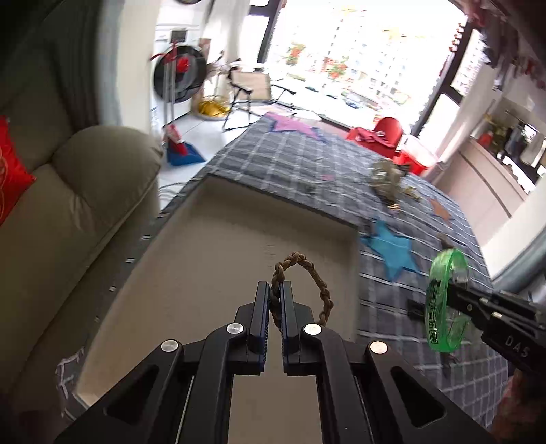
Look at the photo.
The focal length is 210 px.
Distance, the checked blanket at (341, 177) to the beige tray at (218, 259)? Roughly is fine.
Approx. 0.30 m
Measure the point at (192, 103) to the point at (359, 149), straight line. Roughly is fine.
Approx. 1.83 m
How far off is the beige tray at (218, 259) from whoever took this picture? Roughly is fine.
Approx. 0.22 m
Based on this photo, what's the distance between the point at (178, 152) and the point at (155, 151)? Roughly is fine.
Approx. 0.81 m
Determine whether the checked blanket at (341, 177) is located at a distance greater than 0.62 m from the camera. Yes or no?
No
